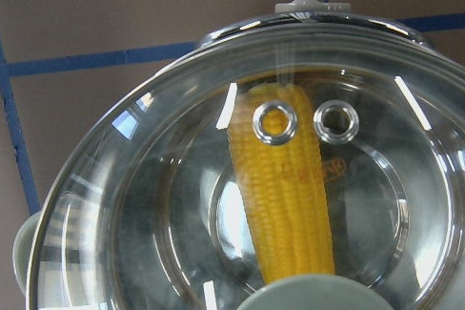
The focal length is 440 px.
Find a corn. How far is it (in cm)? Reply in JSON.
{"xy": [281, 184], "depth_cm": 23.6}
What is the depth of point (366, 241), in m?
0.27
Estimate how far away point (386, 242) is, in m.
0.27
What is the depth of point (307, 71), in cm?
19.9
